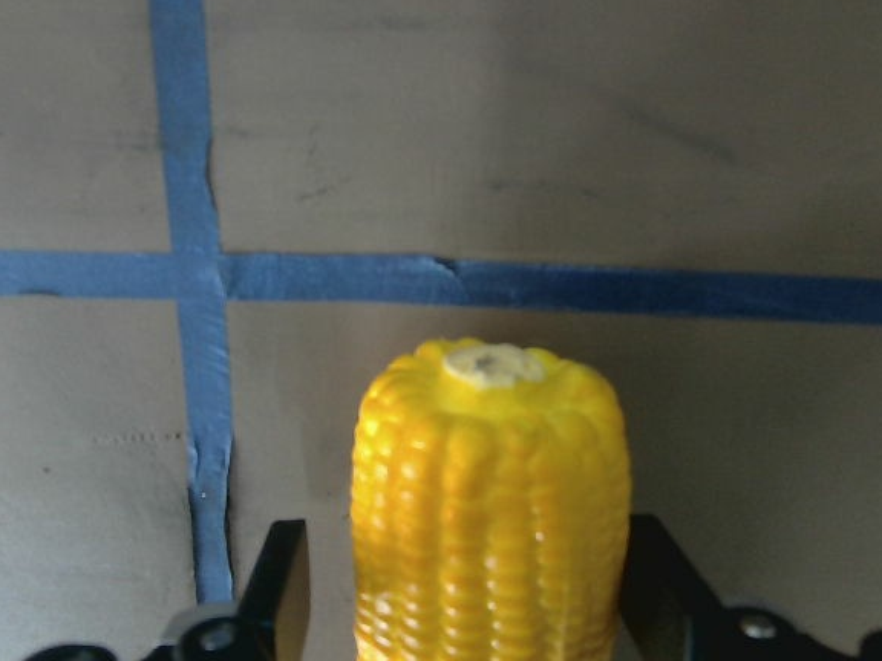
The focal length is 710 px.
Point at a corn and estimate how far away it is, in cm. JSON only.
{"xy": [490, 485], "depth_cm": 11.1}
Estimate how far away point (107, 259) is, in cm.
14.8
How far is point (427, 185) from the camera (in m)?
0.141
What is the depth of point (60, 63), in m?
0.135
